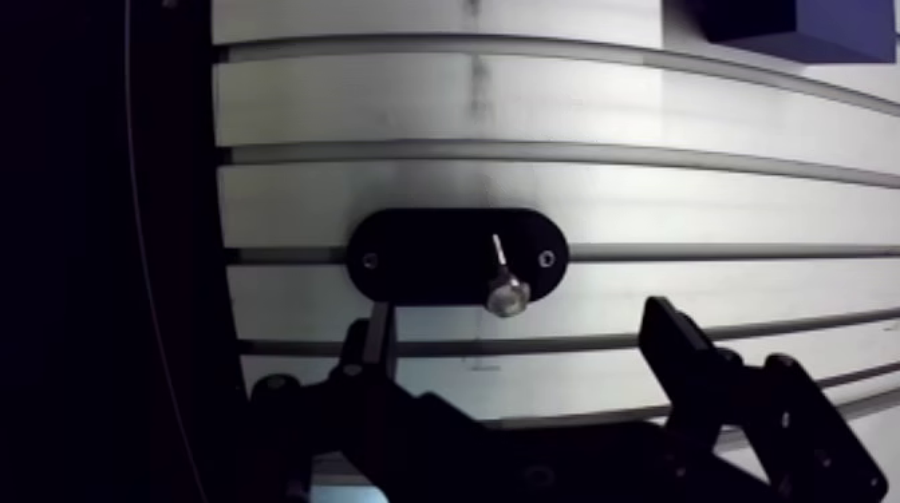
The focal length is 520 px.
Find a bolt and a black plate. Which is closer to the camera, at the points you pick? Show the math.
Bolt: pixel (505, 288), depth: about 19.5 cm
Black plate: pixel (402, 257), depth: about 23.1 cm
Depths: 19.5 < 23.1
Answer: bolt
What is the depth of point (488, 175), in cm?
23.7
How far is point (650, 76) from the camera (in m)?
0.225
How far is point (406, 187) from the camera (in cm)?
23.7
